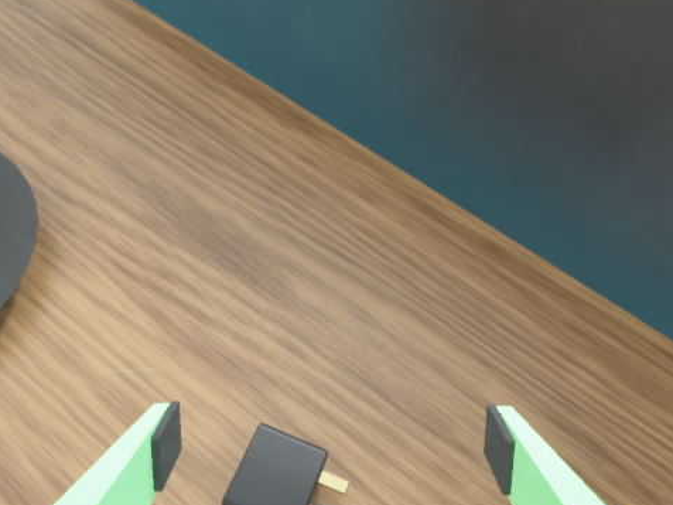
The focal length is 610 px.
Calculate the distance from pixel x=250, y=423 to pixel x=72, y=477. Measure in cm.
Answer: 9.6
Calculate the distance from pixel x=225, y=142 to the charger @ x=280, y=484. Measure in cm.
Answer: 27.1
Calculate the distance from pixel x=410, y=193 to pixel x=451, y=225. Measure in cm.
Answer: 4.1
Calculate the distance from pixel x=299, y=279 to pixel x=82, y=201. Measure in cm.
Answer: 16.2
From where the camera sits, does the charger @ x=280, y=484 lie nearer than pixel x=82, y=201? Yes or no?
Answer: yes
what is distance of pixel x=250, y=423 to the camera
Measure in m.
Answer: 0.349
